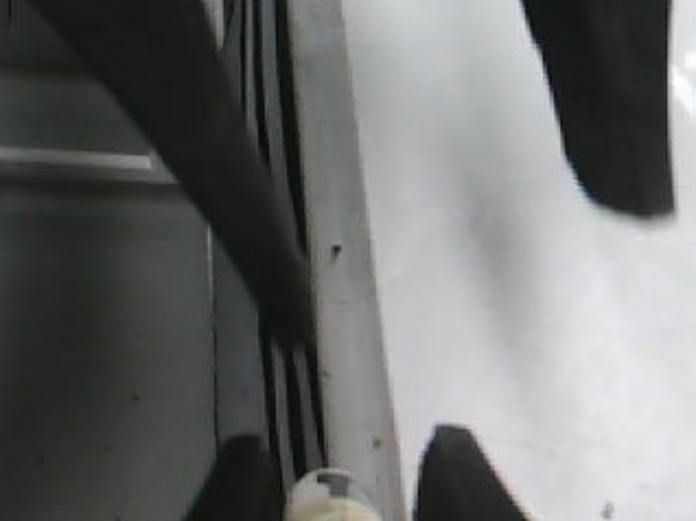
Q: What's the depth of the surface at (596, 261) in this frame?
A: 27.2 cm
B: 15.2 cm
A: A
Q: If I'm looking through this camera, how far away is the surface at (692, 381)?
A: 50.7 cm
B: 35.3 cm
C: 24.6 cm
A: C
Q: How much distance separates the camera from the surface at (47, 469)?
A: 113.0 cm
B: 28.6 cm
C: 56.8 cm
A: A
Q: Let me know the depth of the surface at (125, 228).
A: 270.2 cm
B: 128.8 cm
A: B
Q: From where the camera is, is the surface at (563, 495) the more distant one compared to the surface at (9, 215)?
A: No
B: Yes
A: A
Q: If I'm looking through this camera, how far away is the surface at (504, 60)?
A: 15.4 cm
B: 7.7 cm
C: 3.8 cm
D: 31.1 cm
A: D
